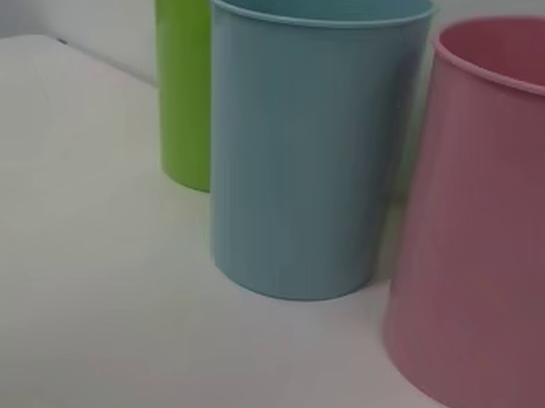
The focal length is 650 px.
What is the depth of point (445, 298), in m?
0.407
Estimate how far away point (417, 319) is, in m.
0.437
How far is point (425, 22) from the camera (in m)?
0.430
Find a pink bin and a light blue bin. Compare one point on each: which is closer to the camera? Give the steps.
Pink bin: at (514, 235), depth ≈ 35.7 cm
Light blue bin: at (311, 142), depth ≈ 45.6 cm
Compare the depths: 35.7 < 45.6
Closer: pink bin
